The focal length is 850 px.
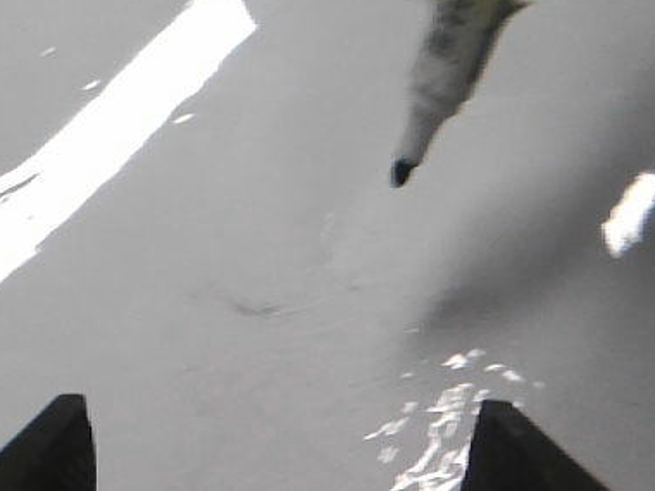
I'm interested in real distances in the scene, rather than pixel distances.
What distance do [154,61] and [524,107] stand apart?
11.1 cm

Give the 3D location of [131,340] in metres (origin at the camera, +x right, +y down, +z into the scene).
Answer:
(-0.051, 0.025, 0.219)

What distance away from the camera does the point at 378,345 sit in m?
0.227

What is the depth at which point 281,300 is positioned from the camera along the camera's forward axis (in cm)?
22.8

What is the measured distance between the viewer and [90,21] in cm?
24.8

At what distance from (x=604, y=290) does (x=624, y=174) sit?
37mm

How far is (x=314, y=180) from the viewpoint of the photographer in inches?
9.46

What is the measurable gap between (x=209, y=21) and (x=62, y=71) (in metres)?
0.046

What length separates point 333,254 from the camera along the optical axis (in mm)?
234

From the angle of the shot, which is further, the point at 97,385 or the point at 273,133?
the point at 273,133

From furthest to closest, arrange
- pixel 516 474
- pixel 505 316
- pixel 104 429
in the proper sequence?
pixel 505 316 → pixel 104 429 → pixel 516 474

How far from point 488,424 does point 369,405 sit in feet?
0.375

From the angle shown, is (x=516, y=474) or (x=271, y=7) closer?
(x=516, y=474)

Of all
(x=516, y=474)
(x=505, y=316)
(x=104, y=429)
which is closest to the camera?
(x=516, y=474)

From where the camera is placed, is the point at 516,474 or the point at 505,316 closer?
the point at 516,474

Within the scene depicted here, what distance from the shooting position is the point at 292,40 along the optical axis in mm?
254

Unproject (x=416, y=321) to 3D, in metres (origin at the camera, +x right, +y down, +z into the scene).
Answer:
(0.024, 0.020, 0.231)

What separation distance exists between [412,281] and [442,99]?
2.94 inches

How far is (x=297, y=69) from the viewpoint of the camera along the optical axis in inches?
9.89

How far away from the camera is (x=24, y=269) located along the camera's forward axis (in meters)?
0.222

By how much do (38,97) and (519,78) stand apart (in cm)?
14.2

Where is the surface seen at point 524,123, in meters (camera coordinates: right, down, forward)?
(0.058, -0.036, 0.255)

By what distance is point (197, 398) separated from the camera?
0.711ft
